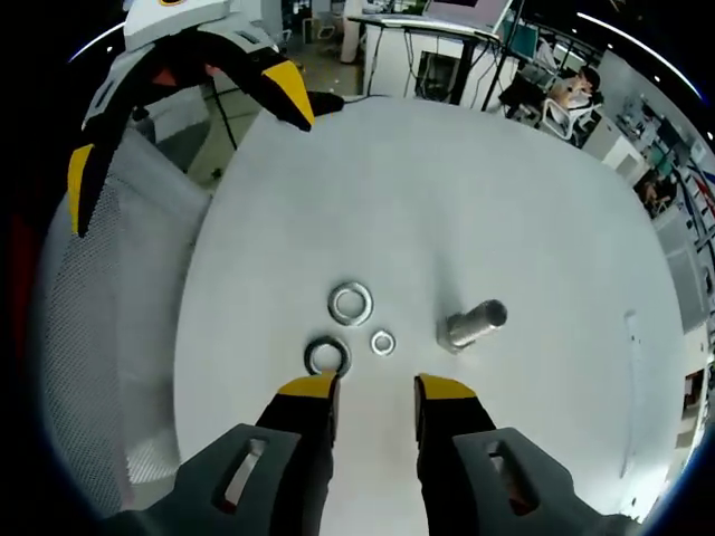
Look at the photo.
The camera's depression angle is 64°.
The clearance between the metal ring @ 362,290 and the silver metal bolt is 0.053 m.
